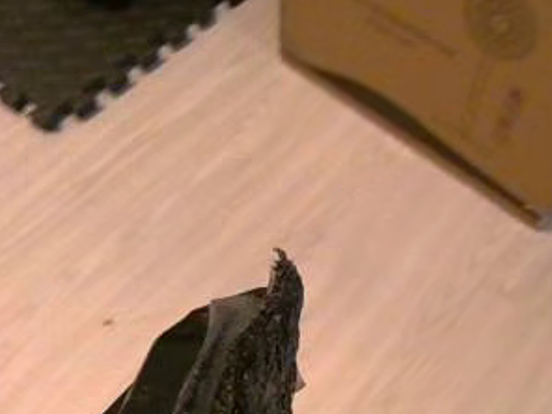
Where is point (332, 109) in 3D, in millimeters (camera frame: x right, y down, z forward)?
(73, -123, 973)

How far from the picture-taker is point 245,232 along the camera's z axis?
0.880 metres

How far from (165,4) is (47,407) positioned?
1.778 ft

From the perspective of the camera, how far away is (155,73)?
100.5 centimetres

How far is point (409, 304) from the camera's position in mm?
828

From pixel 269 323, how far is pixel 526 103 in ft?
2.395

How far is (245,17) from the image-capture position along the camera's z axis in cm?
105.8

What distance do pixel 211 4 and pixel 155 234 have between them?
34.9 centimetres

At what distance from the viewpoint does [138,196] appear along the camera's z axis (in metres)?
0.907

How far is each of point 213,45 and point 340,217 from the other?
0.996 ft

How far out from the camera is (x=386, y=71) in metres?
0.885

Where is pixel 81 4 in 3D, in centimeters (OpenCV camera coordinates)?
(-24.5, -25.9, 105.1)

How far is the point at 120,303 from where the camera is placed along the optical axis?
2.736 feet

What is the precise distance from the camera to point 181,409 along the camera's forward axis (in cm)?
7.4

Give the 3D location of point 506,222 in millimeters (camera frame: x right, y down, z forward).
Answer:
(272, 18, 881)

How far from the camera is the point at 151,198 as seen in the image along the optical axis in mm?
906

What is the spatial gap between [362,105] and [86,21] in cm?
36.9

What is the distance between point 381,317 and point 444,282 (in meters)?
0.086
